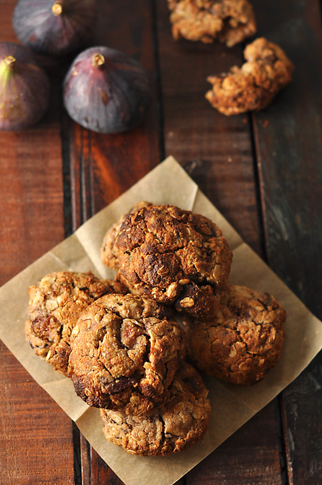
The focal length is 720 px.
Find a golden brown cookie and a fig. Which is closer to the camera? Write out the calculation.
Golden brown cookie: at (174, 258), depth ~ 36.6 cm
Fig: at (106, 90), depth ~ 41.9 cm
Comparison: 36.6 < 41.9
Closer: golden brown cookie
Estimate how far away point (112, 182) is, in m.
0.449
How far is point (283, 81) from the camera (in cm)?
45.7
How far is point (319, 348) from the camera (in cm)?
41.6
